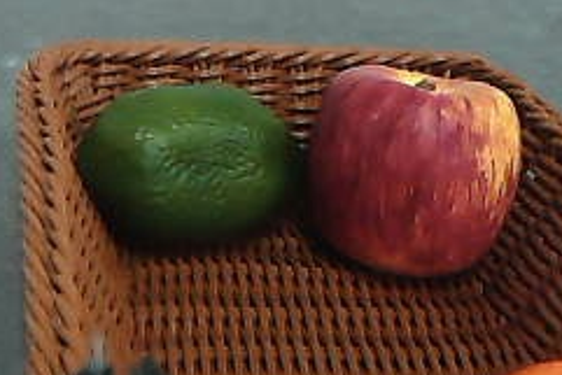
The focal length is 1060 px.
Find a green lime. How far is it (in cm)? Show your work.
Location: (187, 166)
Endpoints: (188, 85), (188, 243)
Apparent size = 243 - 85 = 158 px
Physical size ≈ 5.6 cm
Depth = focal length * physical size / apparent size = 1060 * 5.6 / 158 = 37.6 cm
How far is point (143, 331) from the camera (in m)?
0.340
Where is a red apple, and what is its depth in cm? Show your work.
Location: (411, 150)
Endpoints: (310, 156), (513, 189)
Apparent size = sqrt((513 - 310)^2 + (189 - 156)^2) = 206 px
Physical size ≈ 6.7 cm
Depth = focal length * physical size / apparent size = 1060 * 6.7 / 206 = 34.5 cm
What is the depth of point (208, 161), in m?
0.357
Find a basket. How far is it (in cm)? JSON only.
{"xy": [267, 320], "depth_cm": 35.0}
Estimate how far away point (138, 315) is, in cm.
34.8
